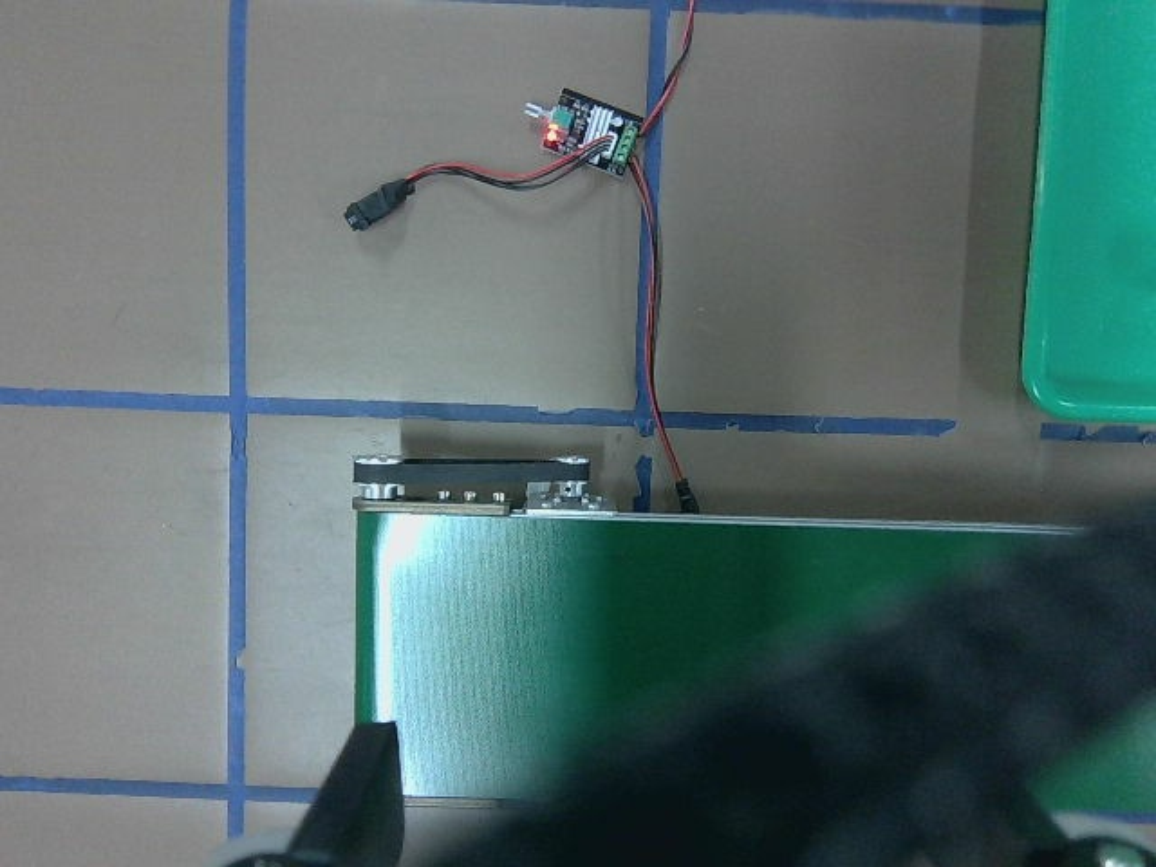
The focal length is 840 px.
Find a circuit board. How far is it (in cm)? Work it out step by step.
Position in the image: (580, 118)
Opposite edges: (550, 116), (633, 147)
Apparent size = √((633 - 550)² + (147 - 116)²) = 89 px
Actual size ≈ 5.1 cm
Depth = focal length × actual size / apparent size = 840 × 5.1 / 89 = 48.1 cm
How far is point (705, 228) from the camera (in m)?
0.489
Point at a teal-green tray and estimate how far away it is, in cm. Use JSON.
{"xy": [1090, 320], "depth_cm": 49.3}
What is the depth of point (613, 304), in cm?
49.2
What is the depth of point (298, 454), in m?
0.498
